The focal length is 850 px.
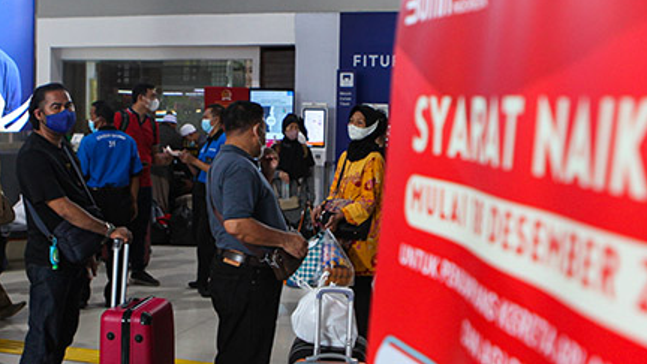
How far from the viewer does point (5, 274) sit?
8.71m

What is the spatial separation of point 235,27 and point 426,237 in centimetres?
1168

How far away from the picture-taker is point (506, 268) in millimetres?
1237

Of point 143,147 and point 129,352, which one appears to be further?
point 143,147

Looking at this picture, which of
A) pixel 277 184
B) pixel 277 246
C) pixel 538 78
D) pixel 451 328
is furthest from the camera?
pixel 277 184

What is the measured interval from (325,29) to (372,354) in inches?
431

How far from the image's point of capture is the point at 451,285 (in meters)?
1.44

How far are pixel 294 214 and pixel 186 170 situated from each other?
1.60 m

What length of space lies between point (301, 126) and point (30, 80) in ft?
10.8

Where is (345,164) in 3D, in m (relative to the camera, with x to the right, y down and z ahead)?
(0.13, -0.11, 5.06)

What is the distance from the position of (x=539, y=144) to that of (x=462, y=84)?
0.29 metres

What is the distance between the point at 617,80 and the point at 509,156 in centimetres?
28

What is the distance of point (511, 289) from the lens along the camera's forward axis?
4.02ft

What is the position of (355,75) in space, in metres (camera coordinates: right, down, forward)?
(0.47, -1.55, 12.34)

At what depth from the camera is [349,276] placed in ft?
14.1

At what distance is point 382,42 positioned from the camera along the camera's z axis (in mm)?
12135

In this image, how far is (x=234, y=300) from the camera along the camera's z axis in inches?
152

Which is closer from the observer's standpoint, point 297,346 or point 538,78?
point 538,78

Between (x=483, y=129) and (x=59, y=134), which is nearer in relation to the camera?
(x=483, y=129)

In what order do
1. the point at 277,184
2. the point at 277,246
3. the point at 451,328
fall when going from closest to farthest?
the point at 451,328
the point at 277,246
the point at 277,184

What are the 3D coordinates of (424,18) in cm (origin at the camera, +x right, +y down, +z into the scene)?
(19, -31, 158)

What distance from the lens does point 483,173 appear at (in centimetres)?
132

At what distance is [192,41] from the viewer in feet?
42.9
